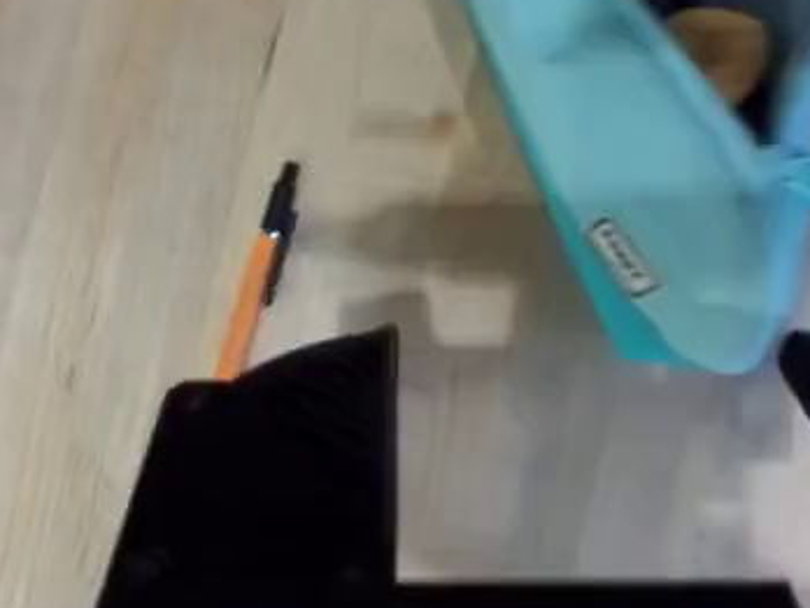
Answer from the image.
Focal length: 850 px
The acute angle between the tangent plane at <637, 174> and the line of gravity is 40°.
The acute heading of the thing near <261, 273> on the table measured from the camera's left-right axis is 73°.
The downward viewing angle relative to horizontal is 83°.
